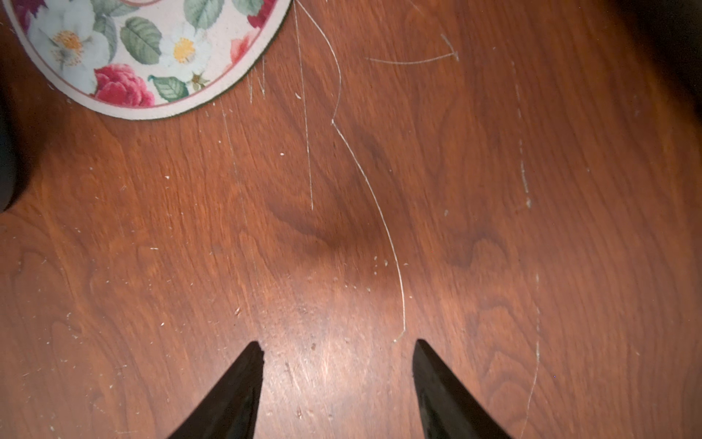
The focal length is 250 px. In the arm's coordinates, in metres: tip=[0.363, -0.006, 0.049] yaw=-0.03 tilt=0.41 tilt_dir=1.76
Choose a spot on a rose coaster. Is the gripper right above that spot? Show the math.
Rose coaster: pixel (140, 58)
Going straight down, the gripper lands at: (349, 311)
Error right in the image ≈ -0.114 m
Error up in the image ≈ 0.127 m
Image right, in the arm's axes = (cos(yaw), sin(yaw)) = (cos(-0.03), sin(-0.03)) = (1.000, -0.030)
Image up, in the arm's axes = (-sin(yaw), cos(yaw)) = (0.030, 1.000)
Move = error right · image right + error up · image up = -0.114 · (1.000, -0.030) + 0.127 · (0.030, 1.000) = (-0.110, 0.130) m
Goal = tip + move = (0.363, -0.006) + (-0.110, 0.130) = (0.253, 0.124) m
Distance to move = √((-0.110)² + 0.130²) = 0.170 m
Lined up (within 0.02 m)? 0.170 ≥ 0.02, so no
